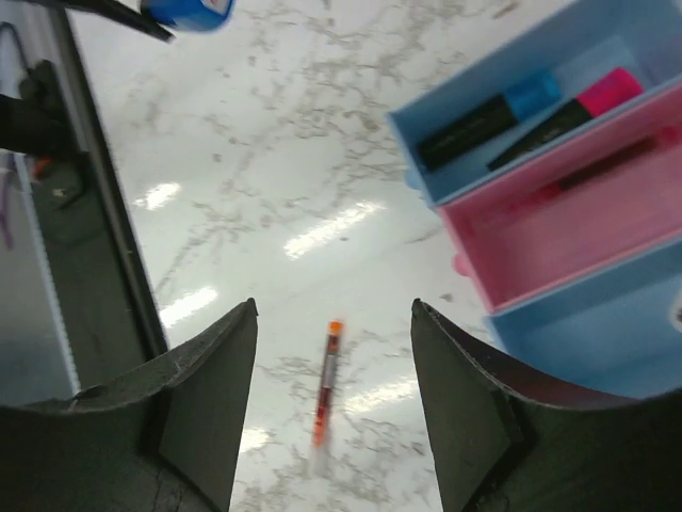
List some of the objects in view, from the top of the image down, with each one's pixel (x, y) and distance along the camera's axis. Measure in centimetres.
blue plastic bin: [585, 40]; 28.5 cm
blue round object: [411, 179]; 31.1 cm
pink plastic bin: [605, 195]; 29.3 cm
orange pen: [335, 328]; 37.3 cm

